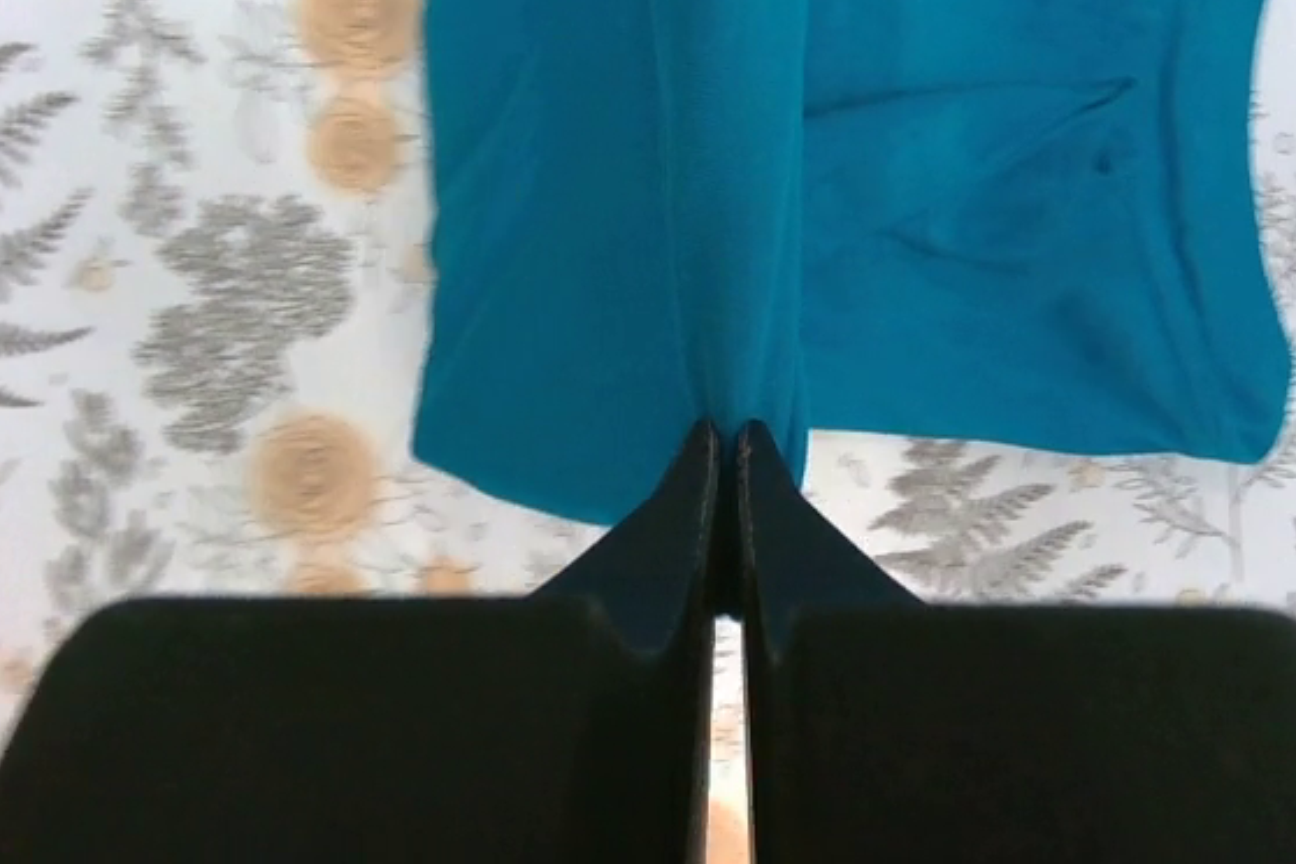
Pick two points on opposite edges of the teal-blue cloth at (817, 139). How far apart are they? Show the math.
Actual size: about 26.2 cm
Opposite edges: (433, 139), (1248, 139)
Apparent size = 1248 - 433 = 815 px
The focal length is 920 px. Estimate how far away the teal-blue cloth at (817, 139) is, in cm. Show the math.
Distance from the camera = focal length * actual size / apparent size = 920 * 26.2 / 815 = 29.6 cm
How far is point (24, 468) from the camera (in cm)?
28.2
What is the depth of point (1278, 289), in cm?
30.2
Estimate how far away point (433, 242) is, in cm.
28.5
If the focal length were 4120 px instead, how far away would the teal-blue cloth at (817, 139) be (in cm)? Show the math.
Distance from the camera = focal length * actual size / apparent size = 4120 * 26.2 / 815 = 132.4 cm
